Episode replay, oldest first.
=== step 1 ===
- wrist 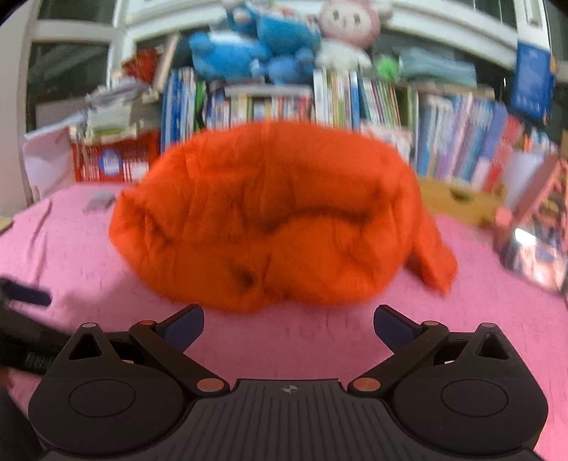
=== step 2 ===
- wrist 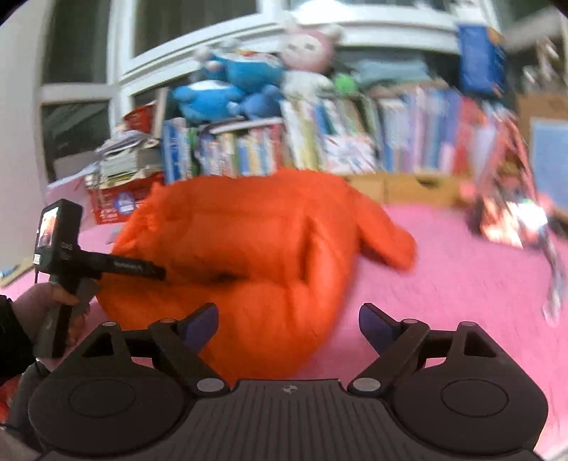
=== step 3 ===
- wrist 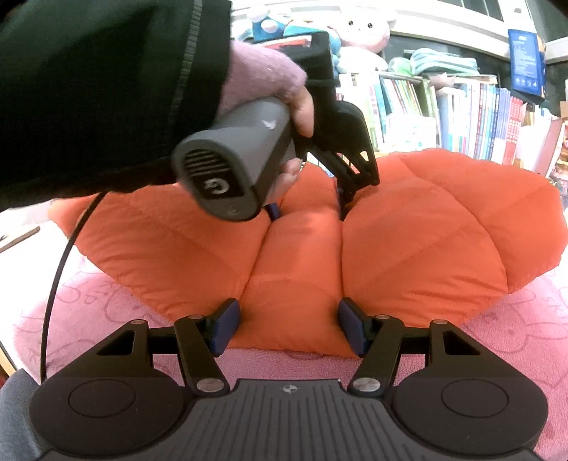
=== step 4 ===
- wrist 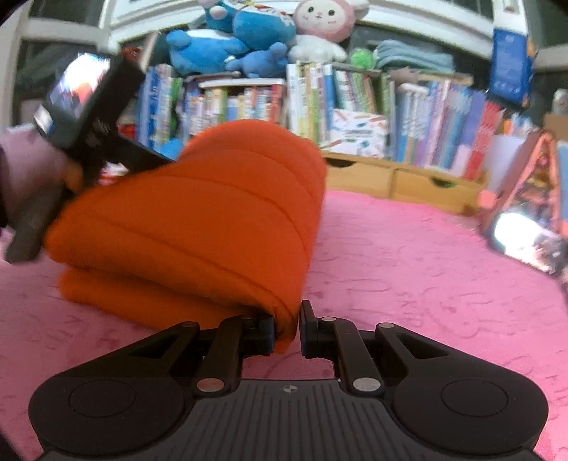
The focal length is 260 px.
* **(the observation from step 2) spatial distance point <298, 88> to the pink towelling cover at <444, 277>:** 60.1 cm
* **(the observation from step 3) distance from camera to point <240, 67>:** 9.1 cm
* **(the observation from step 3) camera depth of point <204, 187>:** 9.1 cm
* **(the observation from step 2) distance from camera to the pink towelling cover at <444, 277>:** 31.5 cm
